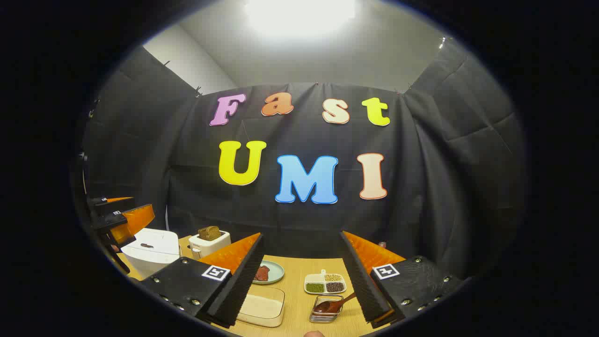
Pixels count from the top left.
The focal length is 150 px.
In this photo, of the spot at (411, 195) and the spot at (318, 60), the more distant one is the spot at (318, 60).
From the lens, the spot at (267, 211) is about 809 mm away.
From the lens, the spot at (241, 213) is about 810 mm away.
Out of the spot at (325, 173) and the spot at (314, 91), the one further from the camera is the spot at (314, 91).
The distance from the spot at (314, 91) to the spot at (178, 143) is 1151 mm.
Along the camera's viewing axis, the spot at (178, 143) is 845 mm out.
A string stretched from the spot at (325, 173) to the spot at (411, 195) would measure 544 mm.
